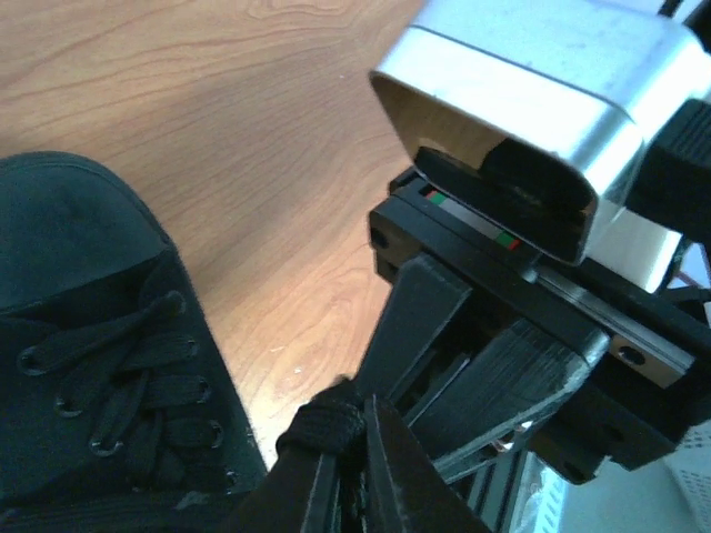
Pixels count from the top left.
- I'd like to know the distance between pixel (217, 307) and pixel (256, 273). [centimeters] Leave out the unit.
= 3.1
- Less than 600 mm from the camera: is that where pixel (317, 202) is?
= Yes
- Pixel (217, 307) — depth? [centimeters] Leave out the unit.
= 22.0
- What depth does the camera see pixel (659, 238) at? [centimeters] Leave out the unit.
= 9.7
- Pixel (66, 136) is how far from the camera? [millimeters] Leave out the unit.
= 190
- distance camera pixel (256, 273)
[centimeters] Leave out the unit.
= 24.1
